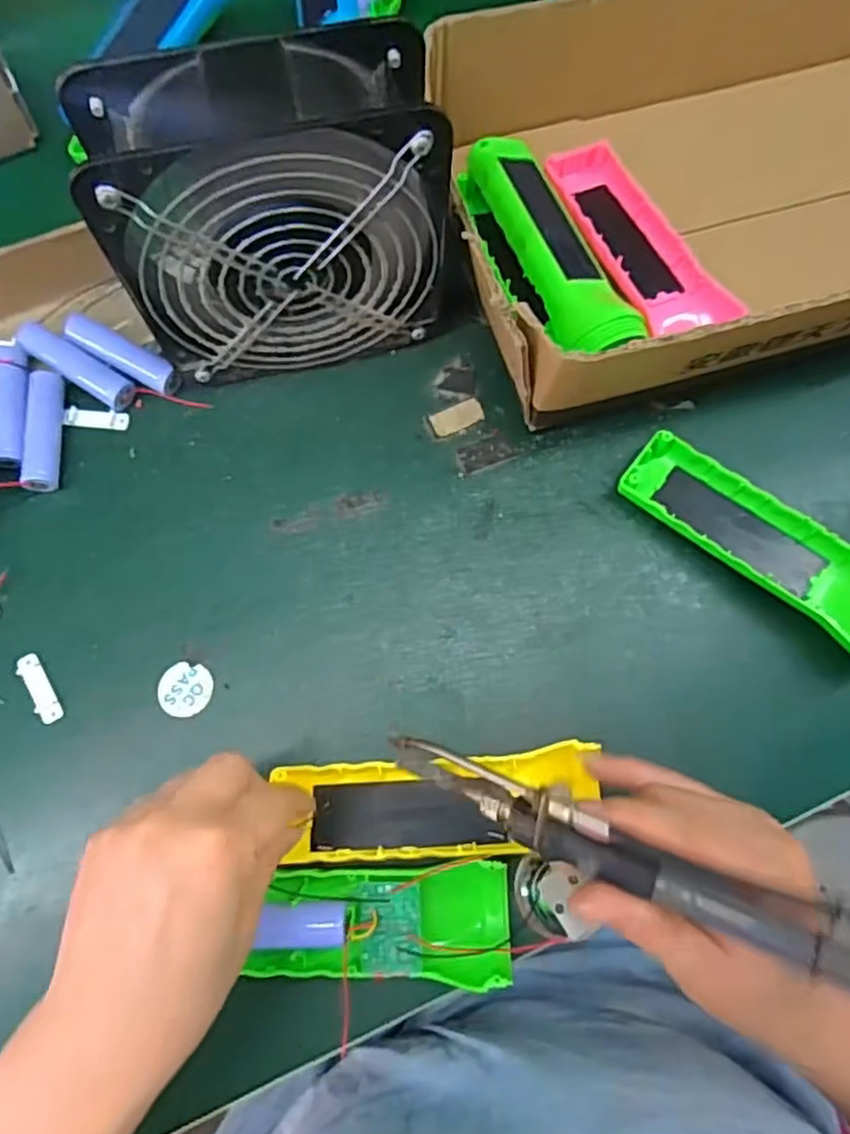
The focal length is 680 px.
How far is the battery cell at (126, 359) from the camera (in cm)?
37.8
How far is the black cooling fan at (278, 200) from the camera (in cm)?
32.7
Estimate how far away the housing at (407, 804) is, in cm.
31.0
